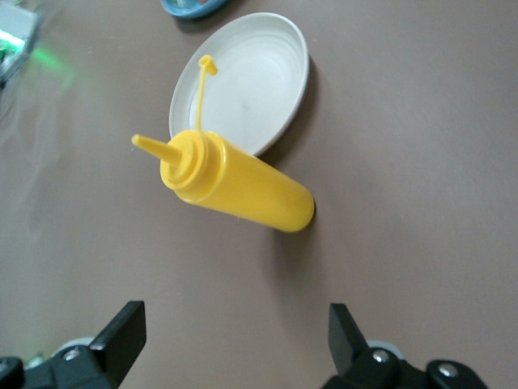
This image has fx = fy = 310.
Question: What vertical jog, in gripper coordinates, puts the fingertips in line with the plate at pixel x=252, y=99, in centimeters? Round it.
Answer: up: 15

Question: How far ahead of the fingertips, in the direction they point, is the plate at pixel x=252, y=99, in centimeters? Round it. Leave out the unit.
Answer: 22

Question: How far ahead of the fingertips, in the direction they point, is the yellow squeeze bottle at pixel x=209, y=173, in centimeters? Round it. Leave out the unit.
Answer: 3

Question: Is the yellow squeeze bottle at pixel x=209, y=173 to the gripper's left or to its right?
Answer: left

